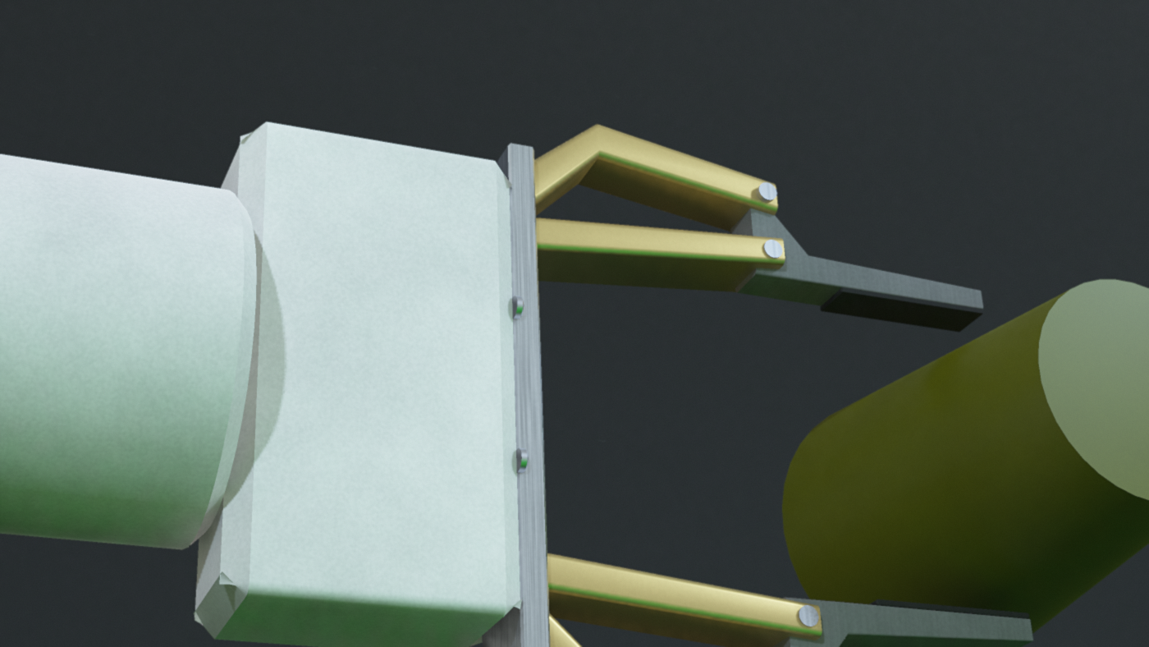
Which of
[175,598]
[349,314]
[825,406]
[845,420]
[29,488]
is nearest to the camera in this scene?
[29,488]

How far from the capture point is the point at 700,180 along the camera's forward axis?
429 millimetres

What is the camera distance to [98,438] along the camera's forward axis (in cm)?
33.2

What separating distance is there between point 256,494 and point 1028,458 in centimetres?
16.0

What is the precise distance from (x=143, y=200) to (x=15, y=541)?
1.633 ft

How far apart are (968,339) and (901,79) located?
420 mm

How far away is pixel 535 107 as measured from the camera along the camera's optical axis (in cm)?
132.8

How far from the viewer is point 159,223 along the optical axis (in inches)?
13.53

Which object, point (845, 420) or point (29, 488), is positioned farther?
point (845, 420)

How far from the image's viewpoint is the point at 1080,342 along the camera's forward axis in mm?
397

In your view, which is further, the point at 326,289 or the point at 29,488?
the point at 326,289

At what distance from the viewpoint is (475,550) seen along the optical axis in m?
0.359

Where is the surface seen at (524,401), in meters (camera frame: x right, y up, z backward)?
(-0.010, -0.016, -0.382)

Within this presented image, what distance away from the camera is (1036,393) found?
1.276 feet

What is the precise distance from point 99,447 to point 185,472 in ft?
0.053

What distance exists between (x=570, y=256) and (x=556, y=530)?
1.791 feet

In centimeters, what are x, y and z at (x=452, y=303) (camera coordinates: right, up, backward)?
(-2.5, 0.4, -38.0)

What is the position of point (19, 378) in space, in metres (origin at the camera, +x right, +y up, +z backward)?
(-0.096, -0.010, -0.325)

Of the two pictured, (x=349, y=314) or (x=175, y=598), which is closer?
(x=349, y=314)

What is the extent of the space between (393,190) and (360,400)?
0.158ft

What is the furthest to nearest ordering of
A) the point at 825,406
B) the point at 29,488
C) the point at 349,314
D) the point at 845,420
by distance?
the point at 825,406 → the point at 845,420 → the point at 349,314 → the point at 29,488

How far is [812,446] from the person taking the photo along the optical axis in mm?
466

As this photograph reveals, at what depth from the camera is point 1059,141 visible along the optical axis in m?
1.636
